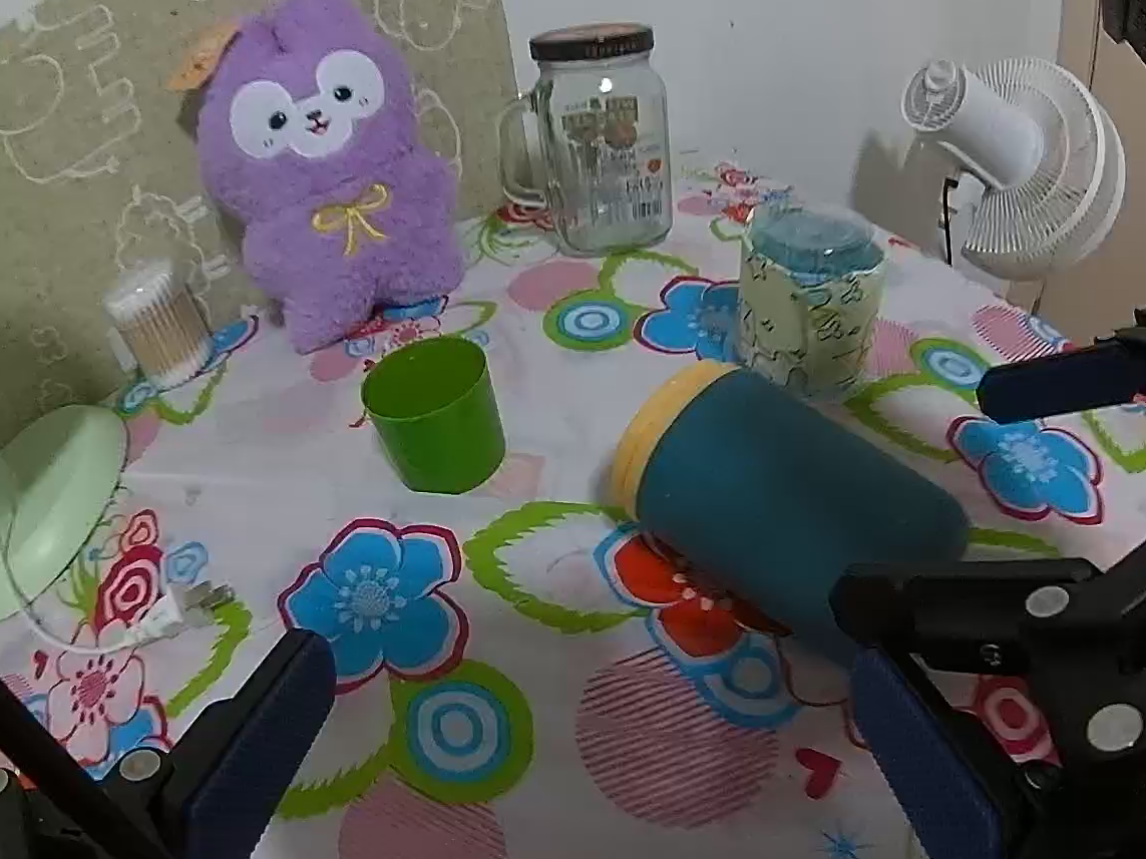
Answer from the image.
Of the purple plush and the green cup, which object has the smaller physical size? green cup
where is the purple plush @ 308,118 relative to the green cup @ 441,381 in camera left/right, up/down, forward/back terms? In millimetres, please. Roughly is fine. Positive means right and up and forward. [-92, +155, +19]
